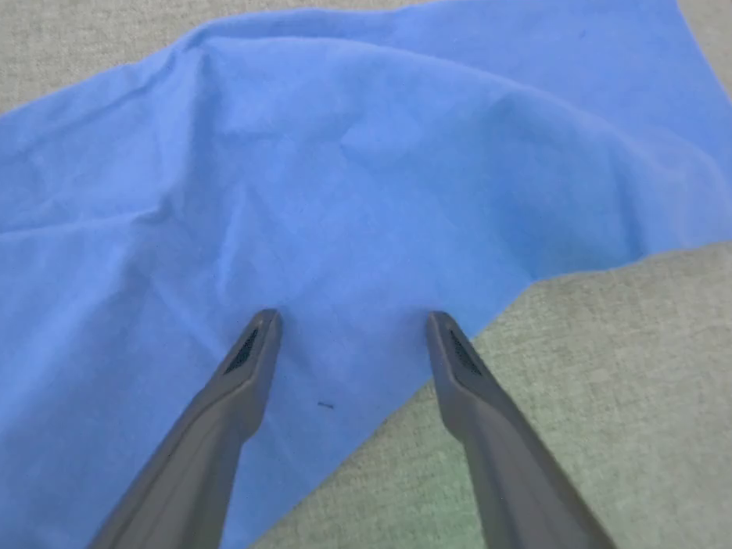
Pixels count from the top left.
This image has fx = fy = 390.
* **distance between the surface at (495, 40) and the surface at (230, 449):** 14.2cm.
* **estimated depth of the surface at (368, 37):** 12.0cm.
* **the surface at (675, 141) range from camera:** 13.0cm.
* **the surface at (44, 79) z-depth:** 10.5cm.
